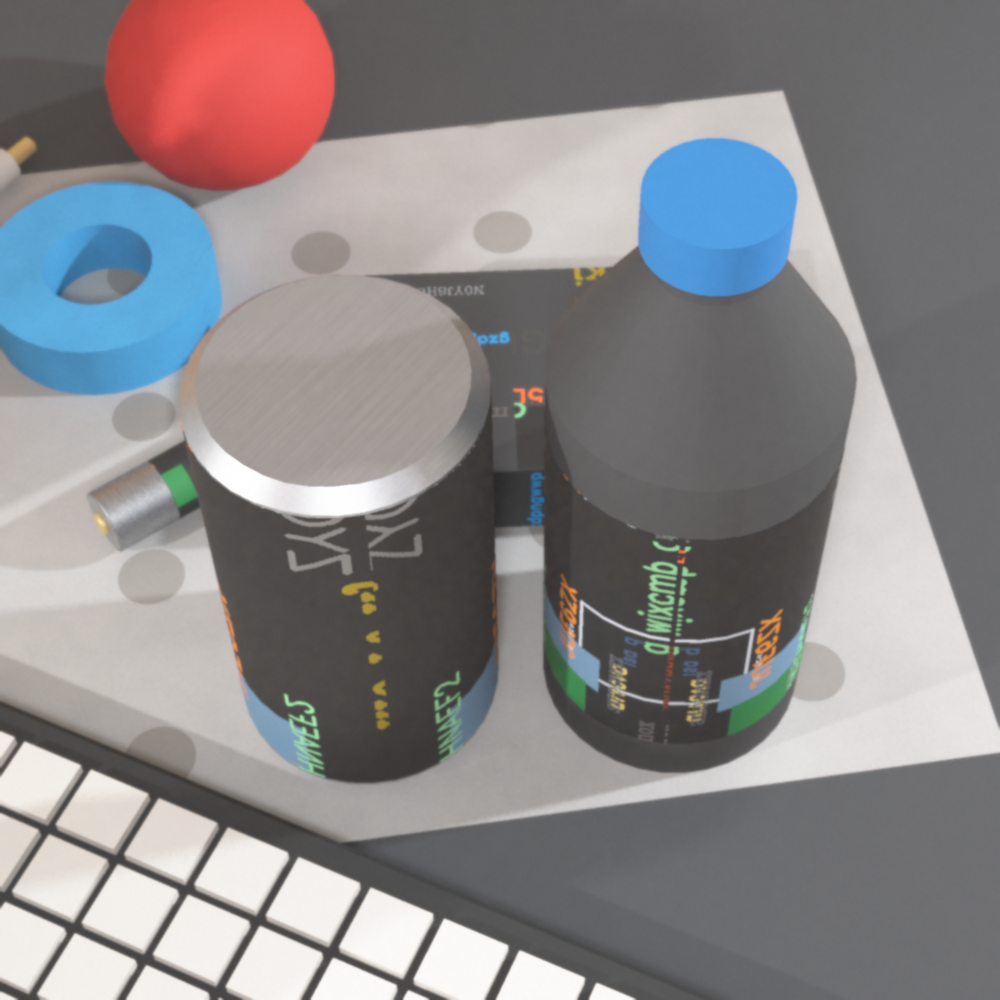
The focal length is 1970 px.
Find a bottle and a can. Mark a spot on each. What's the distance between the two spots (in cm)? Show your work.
Bottle: pixel (690, 469), depth ≈ 39.8 cm
Can: pixel (350, 520), depth ≈ 40.0 cm
Difference across the image ≈ 7.0 cm
Depth difference = 40.0 − 39.8 = 0.2 cm
Total distance = √(difference across the image² + depth difference²) = √(7.0² + 0.2²) = 7.0 cm
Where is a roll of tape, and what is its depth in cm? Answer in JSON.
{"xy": [125, 325], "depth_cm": 56.1}
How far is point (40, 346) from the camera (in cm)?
55.7
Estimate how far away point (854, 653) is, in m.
0.515
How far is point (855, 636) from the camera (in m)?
0.518
